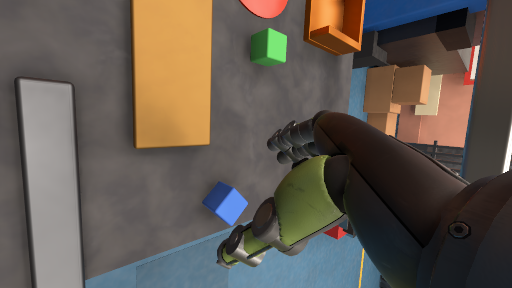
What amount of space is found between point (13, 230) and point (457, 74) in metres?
4.467

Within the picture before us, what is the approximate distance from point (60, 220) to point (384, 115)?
3.135m

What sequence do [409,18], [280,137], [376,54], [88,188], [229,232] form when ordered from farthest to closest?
1. [376,54]
2. [409,18]
3. [229,232]
4. [88,188]
5. [280,137]

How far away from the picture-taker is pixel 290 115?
0.442 metres

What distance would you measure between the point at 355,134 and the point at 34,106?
0.861 feet

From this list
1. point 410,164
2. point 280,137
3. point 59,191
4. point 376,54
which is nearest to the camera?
point 410,164

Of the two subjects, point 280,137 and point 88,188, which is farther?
point 88,188

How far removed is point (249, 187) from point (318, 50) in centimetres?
34.5

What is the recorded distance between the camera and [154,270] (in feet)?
3.906

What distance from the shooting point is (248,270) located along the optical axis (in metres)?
1.693

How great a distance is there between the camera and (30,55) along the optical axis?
7.61 inches

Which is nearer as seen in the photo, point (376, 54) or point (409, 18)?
point (409, 18)

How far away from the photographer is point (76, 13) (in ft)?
0.690

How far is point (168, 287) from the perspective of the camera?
1.257m

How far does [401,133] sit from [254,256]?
4.310m

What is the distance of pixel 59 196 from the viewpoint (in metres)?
0.206

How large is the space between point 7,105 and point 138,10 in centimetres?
15.2

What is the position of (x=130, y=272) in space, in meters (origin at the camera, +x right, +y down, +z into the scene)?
(-0.665, 0.681, 1.112)

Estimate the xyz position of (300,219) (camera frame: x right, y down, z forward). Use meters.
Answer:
(0.019, 0.032, 0.090)

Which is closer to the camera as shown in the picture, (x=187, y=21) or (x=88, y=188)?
(x=88, y=188)

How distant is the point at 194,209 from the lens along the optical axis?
32.0cm

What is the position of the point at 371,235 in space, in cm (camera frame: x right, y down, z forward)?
(3.5, 2.8, 6.3)

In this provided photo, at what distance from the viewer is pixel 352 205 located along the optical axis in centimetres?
7.2
